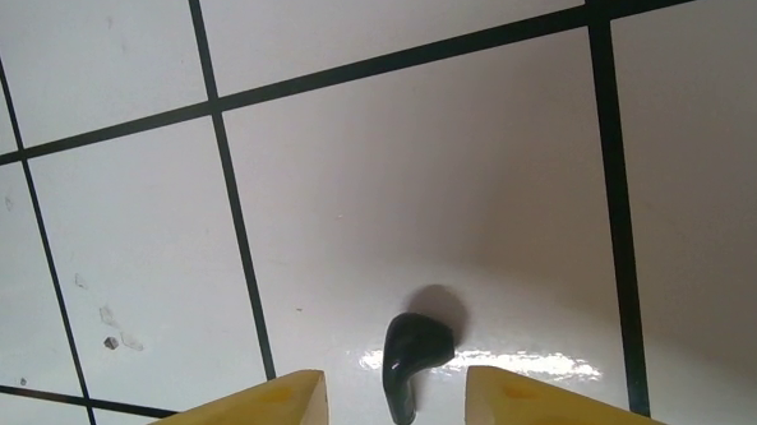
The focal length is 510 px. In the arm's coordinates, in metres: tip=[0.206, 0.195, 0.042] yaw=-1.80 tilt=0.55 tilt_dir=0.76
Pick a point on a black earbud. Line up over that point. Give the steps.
Black earbud: pixel (414, 356)
Going straight down, the gripper lands at: (448, 338)
Offset right in the picture ≈ -0.006 m
Offset up in the picture ≈ -0.004 m
Picture right, in the arm's axes = (cos(yaw), sin(yaw)) = (cos(-1.80), sin(-1.80)) = (-0.227, -0.974)
Picture up, in the arm's axes = (-sin(yaw), cos(yaw)) = (0.974, -0.227)
Move = offset right × picture right + offset up × picture up = -0.006 × (-0.227, -0.974) + (-0.004) × (0.974, -0.227) = (-0.003, 0.007) m
Goal = tip + move = (0.206, 0.195) + (-0.003, 0.007) = (0.203, 0.202) m
Distance to move = √((-0.003)² + 0.007²) = 0.008 m
Lined up already (within 0.02 m)? 0.008 < 0.02, so yes
